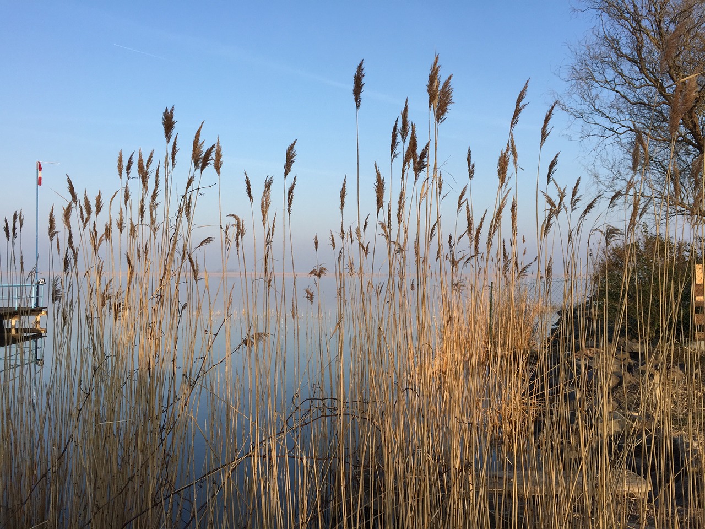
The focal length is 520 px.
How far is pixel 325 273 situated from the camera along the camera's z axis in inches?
102

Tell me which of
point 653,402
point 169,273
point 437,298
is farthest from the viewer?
point 437,298

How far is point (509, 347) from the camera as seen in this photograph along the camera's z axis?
1955mm

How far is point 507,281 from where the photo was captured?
3.48 m

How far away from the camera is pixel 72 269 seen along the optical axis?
92.2 inches

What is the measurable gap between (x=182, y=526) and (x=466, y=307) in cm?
180

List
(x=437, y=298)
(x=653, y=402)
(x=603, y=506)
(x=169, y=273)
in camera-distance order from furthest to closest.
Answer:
(x=437, y=298) > (x=653, y=402) > (x=169, y=273) > (x=603, y=506)

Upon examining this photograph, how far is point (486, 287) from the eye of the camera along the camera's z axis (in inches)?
96.4

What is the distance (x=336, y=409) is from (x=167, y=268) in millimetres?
818

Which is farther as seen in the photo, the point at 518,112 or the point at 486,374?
the point at 486,374

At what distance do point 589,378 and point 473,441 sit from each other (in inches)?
125

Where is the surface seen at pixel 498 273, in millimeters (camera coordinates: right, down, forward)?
(841, 52, 2994)

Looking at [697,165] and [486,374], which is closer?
[697,165]

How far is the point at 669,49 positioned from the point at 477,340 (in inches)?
45.7

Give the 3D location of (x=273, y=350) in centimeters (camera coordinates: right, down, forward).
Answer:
(-35, 38, 228)

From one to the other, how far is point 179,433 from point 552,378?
3.90m

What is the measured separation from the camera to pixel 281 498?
8.63ft

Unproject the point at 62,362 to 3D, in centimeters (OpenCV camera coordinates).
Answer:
(-132, 45, 237)

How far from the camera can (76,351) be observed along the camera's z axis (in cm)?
235

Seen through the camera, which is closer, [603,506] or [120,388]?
[603,506]

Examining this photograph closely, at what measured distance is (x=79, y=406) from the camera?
2.12 meters

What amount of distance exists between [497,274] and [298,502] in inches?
69.4

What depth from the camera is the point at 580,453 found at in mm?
1753
